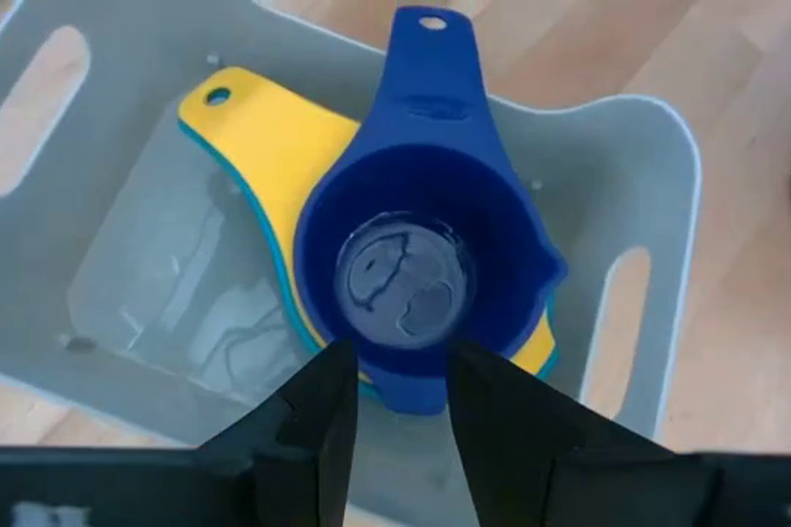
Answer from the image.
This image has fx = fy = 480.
If the violet-blue cup at (418, 278) were slid straight toward the yellow cup at (271, 139), would it move left or right across the image? Left
If air were blown at the yellow cup at (271, 139) from the outside inward toward the photo's middle, which way would the yellow cup at (271, 139) be pushed, right or left? Right
Is the grey basket at (15, 264) farther from the right or left edge of the photo? Right
Should a centred tool travel away from or towards the right side of the frame to grab the grey basket at (15, 264)? Away from
